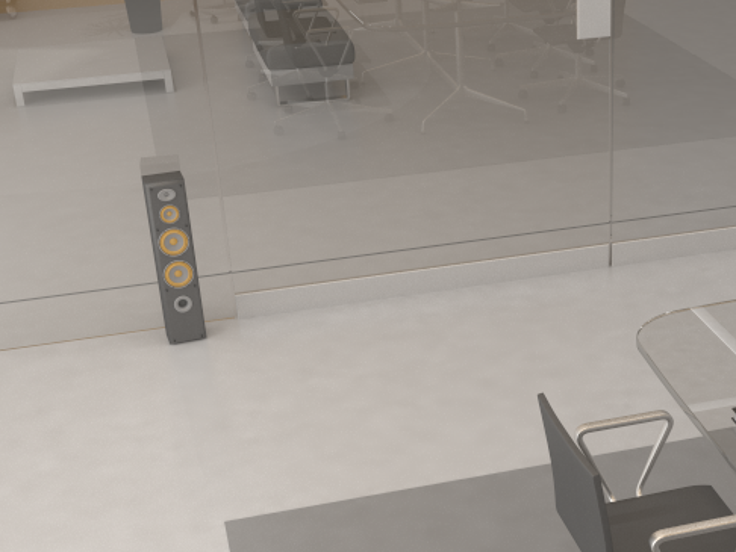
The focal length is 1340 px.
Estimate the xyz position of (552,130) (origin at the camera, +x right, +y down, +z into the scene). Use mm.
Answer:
(801, -634, 5845)

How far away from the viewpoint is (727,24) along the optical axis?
19.1 ft

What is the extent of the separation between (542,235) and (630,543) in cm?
276

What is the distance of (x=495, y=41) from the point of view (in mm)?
5649

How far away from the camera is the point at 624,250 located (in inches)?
241

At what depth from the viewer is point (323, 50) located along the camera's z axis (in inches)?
218

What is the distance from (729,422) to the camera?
3377 mm

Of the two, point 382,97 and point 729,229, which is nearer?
point 382,97

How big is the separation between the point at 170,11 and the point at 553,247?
1945 millimetres

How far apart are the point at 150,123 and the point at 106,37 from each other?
0.37 meters

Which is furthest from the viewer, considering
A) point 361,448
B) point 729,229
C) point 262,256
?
point 729,229

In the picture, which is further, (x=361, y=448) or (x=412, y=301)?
(x=412, y=301)

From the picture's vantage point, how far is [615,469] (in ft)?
14.9

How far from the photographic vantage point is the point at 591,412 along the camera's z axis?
194 inches

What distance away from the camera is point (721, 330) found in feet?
12.7

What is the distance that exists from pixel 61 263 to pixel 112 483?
127 cm

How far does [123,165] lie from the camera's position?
18.3 feet

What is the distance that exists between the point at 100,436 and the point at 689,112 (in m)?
2.89

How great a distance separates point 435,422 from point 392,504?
0.56 meters

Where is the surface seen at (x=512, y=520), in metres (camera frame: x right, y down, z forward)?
(0.47, 0.80, 4.31)

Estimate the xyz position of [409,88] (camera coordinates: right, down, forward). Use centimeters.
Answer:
(18, -78, 566)

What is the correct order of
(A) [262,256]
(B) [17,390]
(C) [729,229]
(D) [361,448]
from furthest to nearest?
1. (C) [729,229]
2. (A) [262,256]
3. (B) [17,390]
4. (D) [361,448]

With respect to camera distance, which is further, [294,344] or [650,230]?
[650,230]
